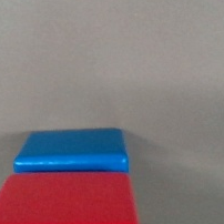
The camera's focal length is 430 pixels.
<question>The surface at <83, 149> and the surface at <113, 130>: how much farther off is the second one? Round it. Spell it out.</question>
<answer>Three centimetres</answer>
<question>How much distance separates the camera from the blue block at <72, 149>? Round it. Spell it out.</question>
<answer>Nineteen centimetres</answer>
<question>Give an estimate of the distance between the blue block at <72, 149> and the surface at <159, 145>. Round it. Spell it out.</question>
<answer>Six centimetres</answer>
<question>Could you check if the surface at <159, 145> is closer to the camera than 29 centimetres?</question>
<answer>Yep</answer>
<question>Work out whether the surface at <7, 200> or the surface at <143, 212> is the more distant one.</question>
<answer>The surface at <143, 212></answer>
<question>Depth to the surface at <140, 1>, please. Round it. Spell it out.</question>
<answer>Twenty-two centimetres</answer>
